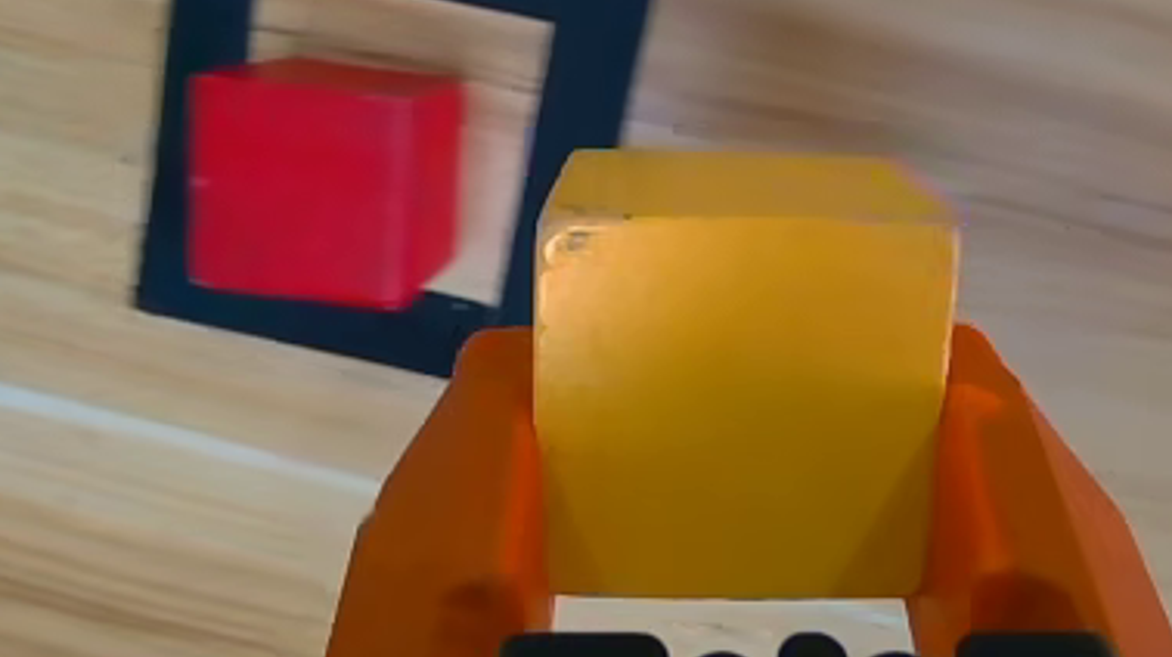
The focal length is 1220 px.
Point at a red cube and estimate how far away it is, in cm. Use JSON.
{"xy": [324, 165], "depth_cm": 22.0}
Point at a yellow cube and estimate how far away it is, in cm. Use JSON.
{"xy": [745, 308], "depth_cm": 12.0}
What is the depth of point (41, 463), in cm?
28.9
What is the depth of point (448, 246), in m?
0.254
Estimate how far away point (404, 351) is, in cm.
27.3
